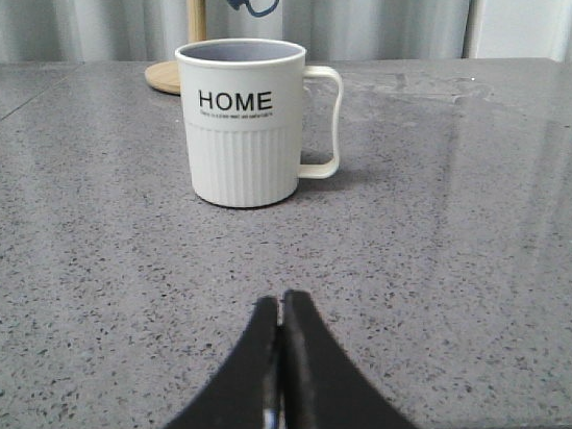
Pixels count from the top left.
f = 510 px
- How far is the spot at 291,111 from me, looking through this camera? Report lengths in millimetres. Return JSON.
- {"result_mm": 323}
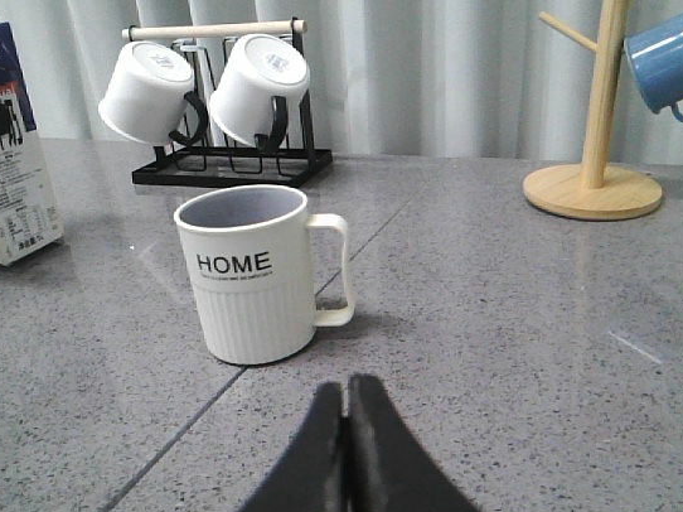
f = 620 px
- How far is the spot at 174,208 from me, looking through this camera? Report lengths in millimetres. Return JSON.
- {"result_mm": 680}
